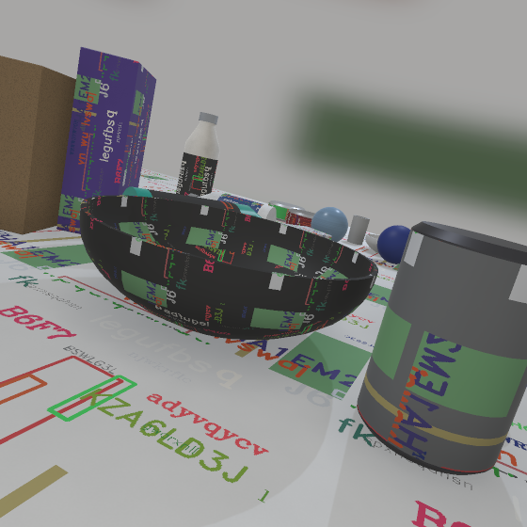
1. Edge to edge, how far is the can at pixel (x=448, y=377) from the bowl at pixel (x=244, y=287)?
2.5 centimeters.
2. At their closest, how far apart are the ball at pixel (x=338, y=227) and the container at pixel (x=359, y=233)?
7.4 centimeters.
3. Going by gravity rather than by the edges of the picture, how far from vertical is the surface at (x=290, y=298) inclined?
12 deg.
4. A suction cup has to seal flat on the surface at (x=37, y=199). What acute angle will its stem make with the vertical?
90 deg.
